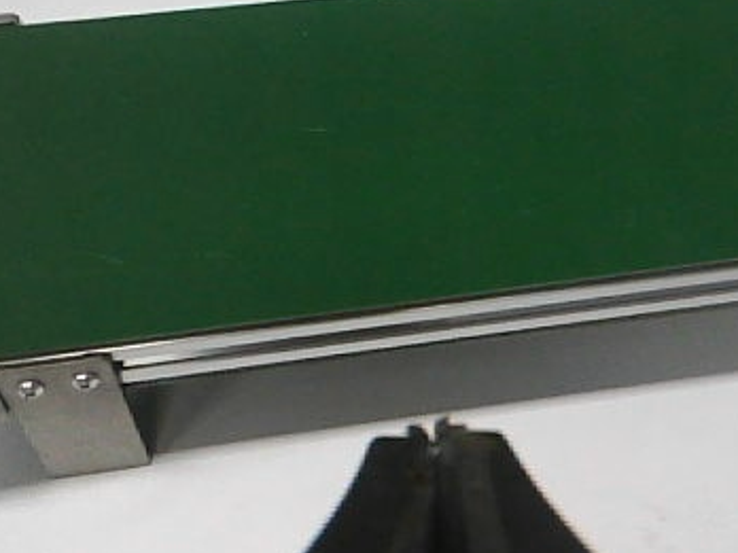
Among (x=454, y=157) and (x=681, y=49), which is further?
(x=681, y=49)

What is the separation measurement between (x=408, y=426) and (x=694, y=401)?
0.348ft

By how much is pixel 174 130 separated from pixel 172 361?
0.089 metres

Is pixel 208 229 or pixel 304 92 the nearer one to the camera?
pixel 208 229

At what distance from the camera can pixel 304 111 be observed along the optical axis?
0.369m

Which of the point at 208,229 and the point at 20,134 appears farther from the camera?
the point at 20,134

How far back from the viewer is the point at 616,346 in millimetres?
391

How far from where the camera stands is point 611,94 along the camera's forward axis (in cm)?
37.0

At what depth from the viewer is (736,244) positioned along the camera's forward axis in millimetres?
327

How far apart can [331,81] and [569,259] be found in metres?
0.114

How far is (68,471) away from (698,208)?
0.748 ft

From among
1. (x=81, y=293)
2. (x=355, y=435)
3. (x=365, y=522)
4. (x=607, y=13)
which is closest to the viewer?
(x=365, y=522)

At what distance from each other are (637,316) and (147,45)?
204mm

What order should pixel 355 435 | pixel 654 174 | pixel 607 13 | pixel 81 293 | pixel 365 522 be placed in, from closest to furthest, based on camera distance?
pixel 365 522 < pixel 81 293 < pixel 654 174 < pixel 355 435 < pixel 607 13

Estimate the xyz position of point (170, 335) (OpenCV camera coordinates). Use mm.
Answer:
(-59, 18, 315)

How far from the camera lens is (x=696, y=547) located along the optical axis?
1.125 feet

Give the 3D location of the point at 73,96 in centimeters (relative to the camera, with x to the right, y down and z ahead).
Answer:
(-10.5, -6.4, 37.6)

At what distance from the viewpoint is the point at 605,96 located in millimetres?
369

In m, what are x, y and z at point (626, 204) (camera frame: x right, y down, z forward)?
(0.085, -0.024, 0.338)

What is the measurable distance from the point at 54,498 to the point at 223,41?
0.174 m

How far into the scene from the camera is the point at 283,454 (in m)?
0.366

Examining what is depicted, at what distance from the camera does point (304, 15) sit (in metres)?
0.399

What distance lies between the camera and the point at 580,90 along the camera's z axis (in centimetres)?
37.2
